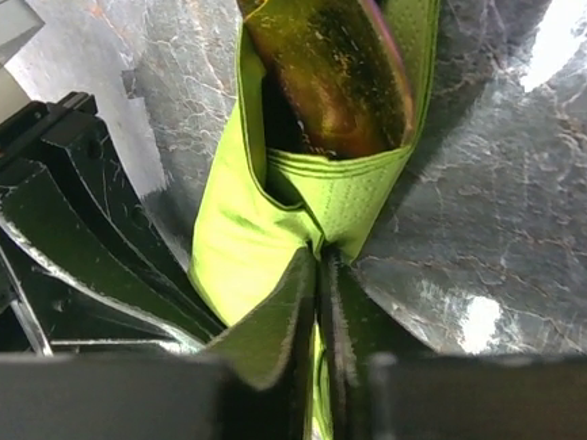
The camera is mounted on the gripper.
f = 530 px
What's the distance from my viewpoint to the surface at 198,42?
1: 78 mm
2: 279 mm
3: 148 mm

3

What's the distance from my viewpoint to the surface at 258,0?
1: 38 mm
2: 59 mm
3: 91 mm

3

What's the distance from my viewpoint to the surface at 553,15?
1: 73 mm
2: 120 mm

1

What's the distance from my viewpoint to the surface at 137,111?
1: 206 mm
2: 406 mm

1

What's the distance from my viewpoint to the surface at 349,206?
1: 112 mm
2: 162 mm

1

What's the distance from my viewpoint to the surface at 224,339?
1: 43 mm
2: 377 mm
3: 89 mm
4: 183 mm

3

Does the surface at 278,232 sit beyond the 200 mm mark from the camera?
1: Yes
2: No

2

